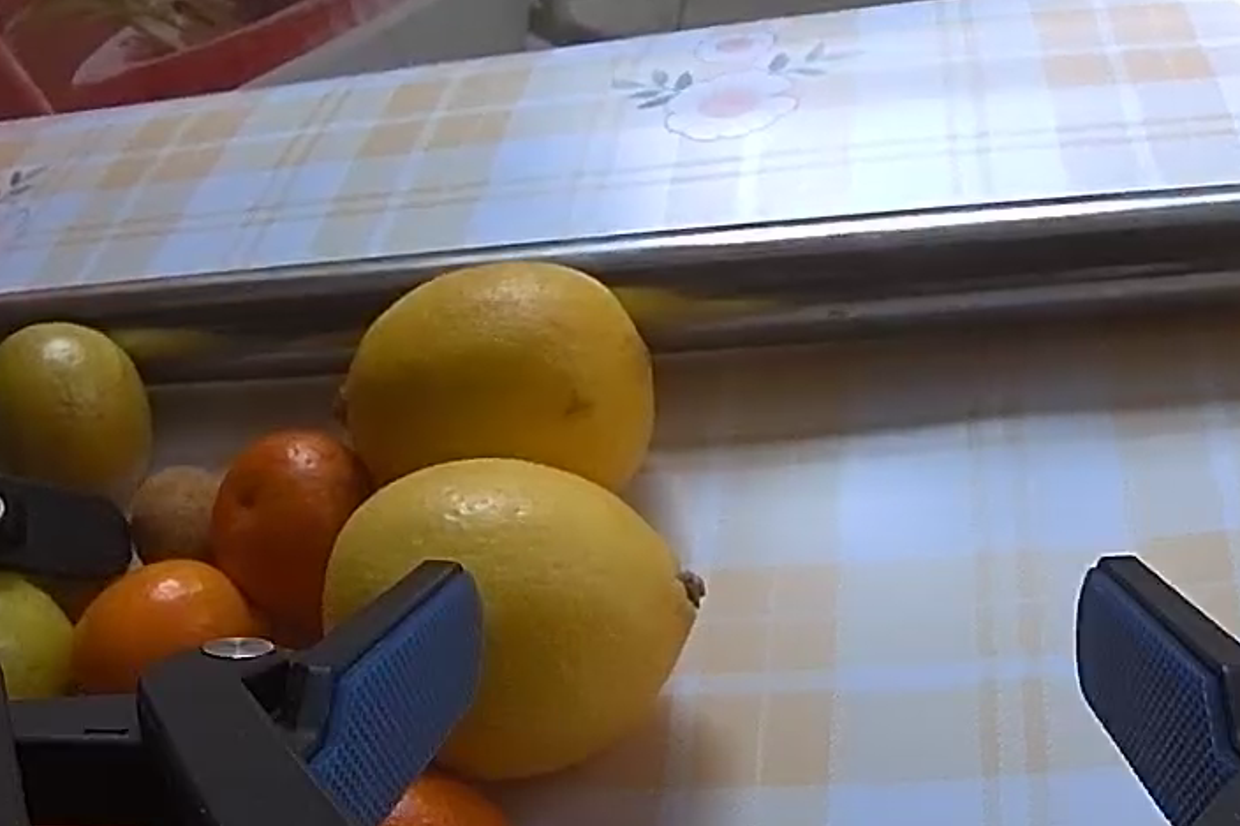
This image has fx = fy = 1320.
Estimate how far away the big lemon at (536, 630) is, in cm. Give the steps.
True size: about 5.7 cm
Opposite edges: (408, 475), (622, 735)
Size in pixels = sqrt((622 - 408)^2 + (735 - 475)^2) = 337 px
Depth = focal length * true size / size in pixels = 1320 * 5.7 / 337 = 22.3 cm
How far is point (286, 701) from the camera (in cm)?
9.6
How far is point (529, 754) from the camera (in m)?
0.208
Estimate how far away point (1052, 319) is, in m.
0.287
